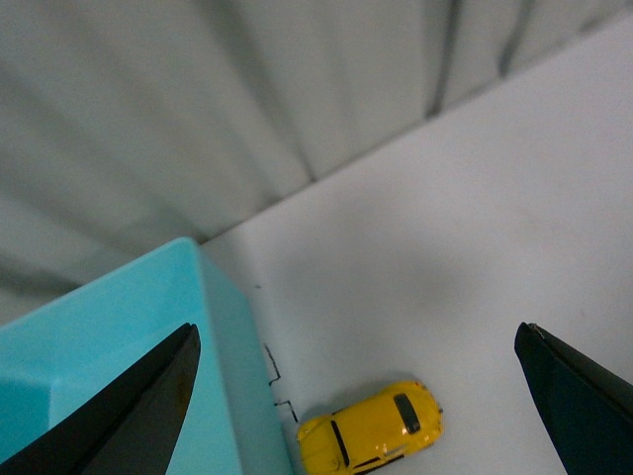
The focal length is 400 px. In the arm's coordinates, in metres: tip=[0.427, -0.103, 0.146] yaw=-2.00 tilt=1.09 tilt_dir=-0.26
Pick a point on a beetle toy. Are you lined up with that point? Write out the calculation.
Beetle toy: at (370, 427)
Where the gripper would land if it went straight down: (411, 420)
Error right in the picture ≈ -0.027 m
Error up in the picture ≈ -0.004 m
Picture right, in the arm's axes = (cos(yaw), sin(yaw)) = (cos(-2.00), sin(-2.00)) = (-0.416, -0.909)
Picture up, in the arm's axes = (-sin(yaw), cos(yaw)) = (0.909, -0.416)
Move = error right × picture right + error up × picture up = -0.027 × (-0.416, -0.909) + (-0.004) × (0.909, -0.416) = (0.008, 0.026) m
New position = tip + move = (0.427, -0.103) + (0.008, 0.026) = (0.435, -0.077) m
Length of the move = √(0.008² + 0.026²) = 0.027 m
Lined up (within 0.02 m)? 0.027 ≥ 0.02, so no
